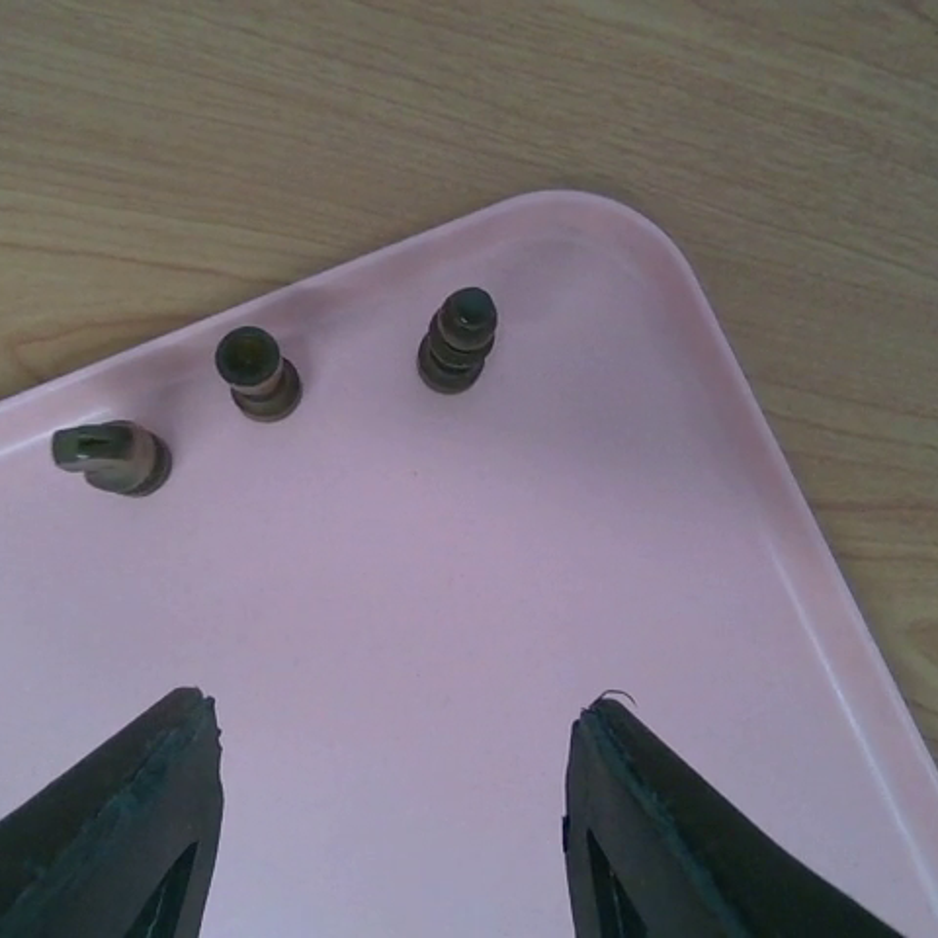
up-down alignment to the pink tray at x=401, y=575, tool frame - Down 1.3in.
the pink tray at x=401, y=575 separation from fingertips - 3.6in.
